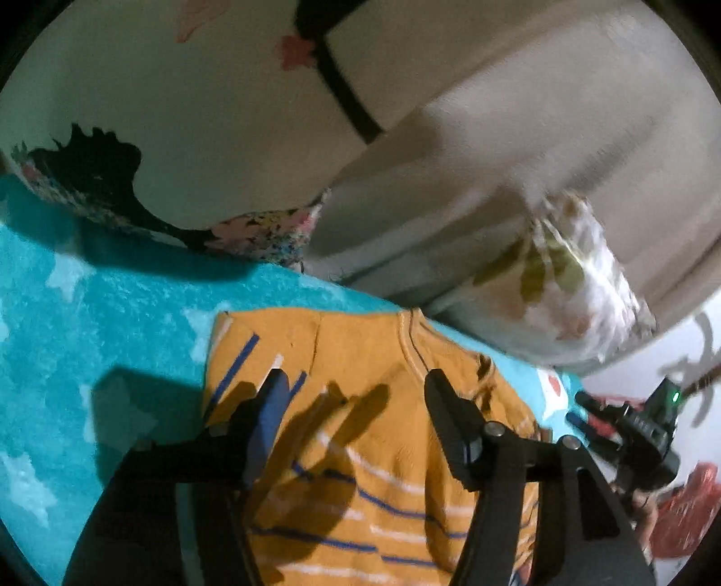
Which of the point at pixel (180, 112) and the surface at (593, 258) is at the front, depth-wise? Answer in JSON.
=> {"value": "point at pixel (180, 112)"}
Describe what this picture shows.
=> A black gripper is held over a mustard-yellow striped garment lying on turquoise fabric with pale stars, with beige printed fabric behind it and another black gripper off to the right.
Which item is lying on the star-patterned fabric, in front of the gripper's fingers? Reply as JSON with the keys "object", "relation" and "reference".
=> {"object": "striped garment", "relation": "on", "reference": "star-patterned fabric"}
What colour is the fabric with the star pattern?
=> It is turquoise.
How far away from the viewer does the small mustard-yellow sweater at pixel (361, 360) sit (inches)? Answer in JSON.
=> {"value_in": 8.5}
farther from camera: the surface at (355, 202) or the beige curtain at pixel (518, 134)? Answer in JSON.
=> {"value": "surface at (355, 202)"}
